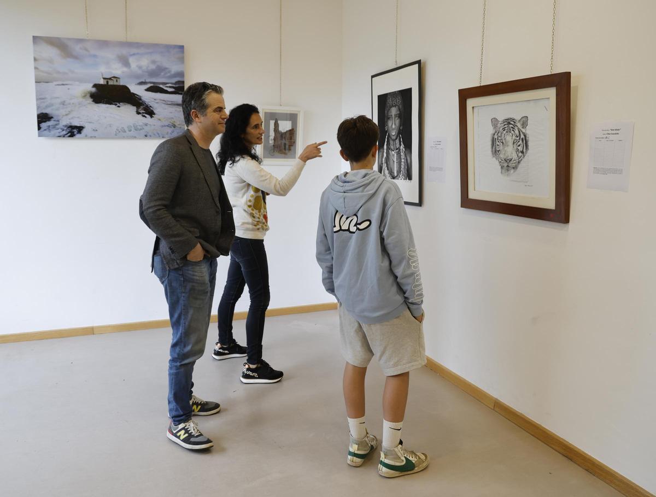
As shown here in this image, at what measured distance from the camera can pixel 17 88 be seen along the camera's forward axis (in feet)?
13.4

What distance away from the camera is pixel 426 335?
12.6ft

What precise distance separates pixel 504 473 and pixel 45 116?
3.88m

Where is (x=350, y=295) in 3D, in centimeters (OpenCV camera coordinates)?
(9, 20, 231)

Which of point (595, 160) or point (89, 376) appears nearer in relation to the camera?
point (595, 160)

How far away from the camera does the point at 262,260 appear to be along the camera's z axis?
3.41 m

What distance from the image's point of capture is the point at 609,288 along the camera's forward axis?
7.72ft

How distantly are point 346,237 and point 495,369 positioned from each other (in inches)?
54.2

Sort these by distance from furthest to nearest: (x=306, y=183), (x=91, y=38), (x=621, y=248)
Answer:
(x=306, y=183) > (x=91, y=38) > (x=621, y=248)

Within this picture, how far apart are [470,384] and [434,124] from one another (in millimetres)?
1629

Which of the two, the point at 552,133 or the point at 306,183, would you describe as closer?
the point at 552,133

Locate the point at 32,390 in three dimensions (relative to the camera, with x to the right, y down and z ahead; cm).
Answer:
(-179, 86, 336)

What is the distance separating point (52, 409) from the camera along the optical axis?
10.2 feet

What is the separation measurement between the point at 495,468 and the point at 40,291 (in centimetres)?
356

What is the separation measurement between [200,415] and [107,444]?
1.62 feet

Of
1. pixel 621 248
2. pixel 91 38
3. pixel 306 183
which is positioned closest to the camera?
pixel 621 248

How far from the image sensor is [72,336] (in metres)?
4.39

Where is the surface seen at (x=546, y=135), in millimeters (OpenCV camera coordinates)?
(1016, -525, 2576)

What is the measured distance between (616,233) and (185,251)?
6.04 feet

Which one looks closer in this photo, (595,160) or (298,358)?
(595,160)

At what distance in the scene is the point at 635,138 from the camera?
2.20 metres

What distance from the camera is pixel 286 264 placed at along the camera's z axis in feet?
16.4

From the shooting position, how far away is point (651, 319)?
7.14ft
